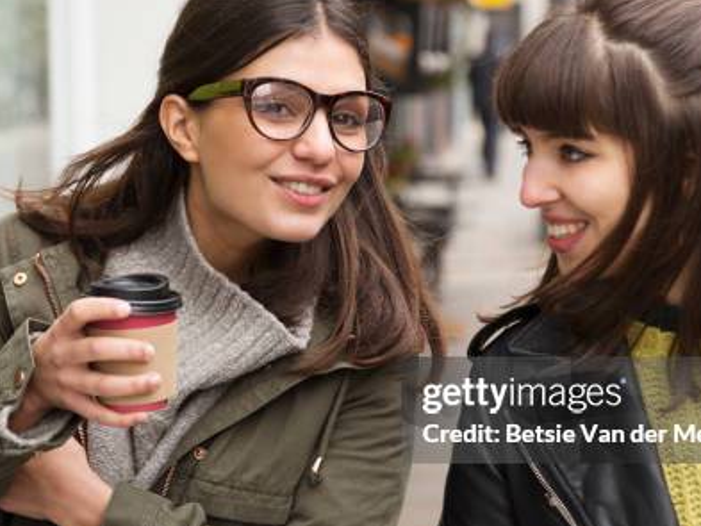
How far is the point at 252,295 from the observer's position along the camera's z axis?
2567 millimetres

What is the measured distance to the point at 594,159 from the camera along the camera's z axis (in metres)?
2.33

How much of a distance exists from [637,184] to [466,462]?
1.49 ft

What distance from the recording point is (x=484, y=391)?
2.43 m

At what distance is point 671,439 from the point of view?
2352mm

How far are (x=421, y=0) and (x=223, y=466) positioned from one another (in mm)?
16369

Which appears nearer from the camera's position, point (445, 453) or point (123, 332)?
point (123, 332)

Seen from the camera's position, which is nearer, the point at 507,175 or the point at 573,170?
the point at 573,170

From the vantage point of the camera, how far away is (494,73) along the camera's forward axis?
8.37 ft

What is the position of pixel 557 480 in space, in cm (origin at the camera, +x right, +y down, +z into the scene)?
(28, 30, 231)

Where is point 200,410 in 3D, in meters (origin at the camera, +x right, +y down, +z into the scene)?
(-0.22, 0.21, 2.44)

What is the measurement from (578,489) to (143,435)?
628 mm

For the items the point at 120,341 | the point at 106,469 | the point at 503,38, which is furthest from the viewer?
the point at 503,38

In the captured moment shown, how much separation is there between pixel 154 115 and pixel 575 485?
0.90 metres

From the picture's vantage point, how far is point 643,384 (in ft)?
7.87

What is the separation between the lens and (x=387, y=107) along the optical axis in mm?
2518

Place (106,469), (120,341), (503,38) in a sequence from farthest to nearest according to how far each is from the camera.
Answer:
(503,38) > (106,469) > (120,341)

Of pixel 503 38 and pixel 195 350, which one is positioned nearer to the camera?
pixel 195 350

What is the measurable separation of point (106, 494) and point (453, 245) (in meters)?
16.9

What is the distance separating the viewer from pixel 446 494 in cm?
242

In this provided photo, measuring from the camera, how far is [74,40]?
7134 mm

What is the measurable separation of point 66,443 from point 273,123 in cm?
53

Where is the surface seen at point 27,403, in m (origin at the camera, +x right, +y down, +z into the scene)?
(-0.41, 0.18, 2.15)
